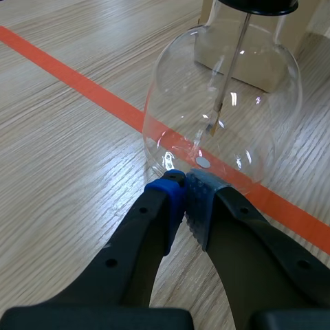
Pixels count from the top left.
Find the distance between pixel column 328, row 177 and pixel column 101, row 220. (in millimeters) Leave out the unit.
171
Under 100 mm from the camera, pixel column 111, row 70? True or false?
False.
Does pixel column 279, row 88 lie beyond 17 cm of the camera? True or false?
True.
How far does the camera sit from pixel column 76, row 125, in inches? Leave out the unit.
8.8
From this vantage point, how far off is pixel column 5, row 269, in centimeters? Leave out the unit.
15.1
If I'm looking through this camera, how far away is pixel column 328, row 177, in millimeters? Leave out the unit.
207
